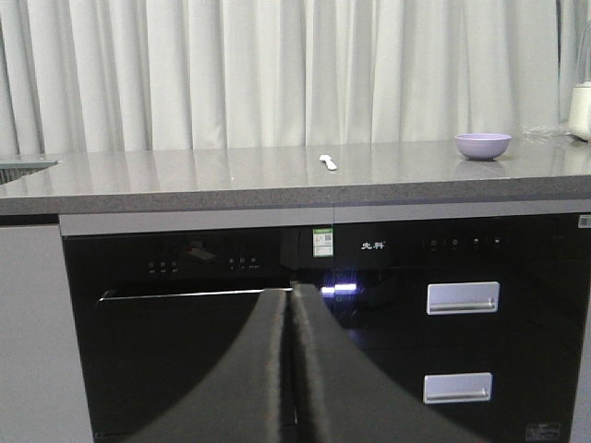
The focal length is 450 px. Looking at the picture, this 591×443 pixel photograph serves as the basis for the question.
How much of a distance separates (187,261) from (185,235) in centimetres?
5.8

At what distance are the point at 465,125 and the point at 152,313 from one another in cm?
120.5

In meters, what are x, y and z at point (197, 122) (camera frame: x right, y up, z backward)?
(-0.301, 0.270, -1.548)

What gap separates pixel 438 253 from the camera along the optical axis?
1018 mm

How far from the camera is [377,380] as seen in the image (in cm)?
7.6

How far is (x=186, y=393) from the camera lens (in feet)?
3.508

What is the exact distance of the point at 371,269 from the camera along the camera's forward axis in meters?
1.021

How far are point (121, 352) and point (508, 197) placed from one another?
36.08 inches

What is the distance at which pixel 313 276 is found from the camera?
3.349 feet

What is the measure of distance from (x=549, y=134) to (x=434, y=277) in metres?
0.878

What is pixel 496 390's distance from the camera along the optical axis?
1.112 meters

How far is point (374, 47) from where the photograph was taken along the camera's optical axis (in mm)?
1518

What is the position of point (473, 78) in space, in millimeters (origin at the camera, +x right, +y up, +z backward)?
(634, 418, -1558)

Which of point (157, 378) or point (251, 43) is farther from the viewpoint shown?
point (251, 43)

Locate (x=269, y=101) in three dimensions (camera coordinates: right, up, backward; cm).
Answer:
(-5.7, 34.0, -154.9)

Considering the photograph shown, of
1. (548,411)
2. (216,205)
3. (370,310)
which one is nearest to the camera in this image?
(216,205)

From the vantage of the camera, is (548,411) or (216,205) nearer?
(216,205)

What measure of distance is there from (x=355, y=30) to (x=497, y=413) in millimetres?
1164

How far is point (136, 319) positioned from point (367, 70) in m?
1.063

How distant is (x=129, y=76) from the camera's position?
1533mm

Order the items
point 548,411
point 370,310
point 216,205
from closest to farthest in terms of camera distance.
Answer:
point 216,205 < point 370,310 < point 548,411

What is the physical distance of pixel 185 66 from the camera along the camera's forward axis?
1517mm
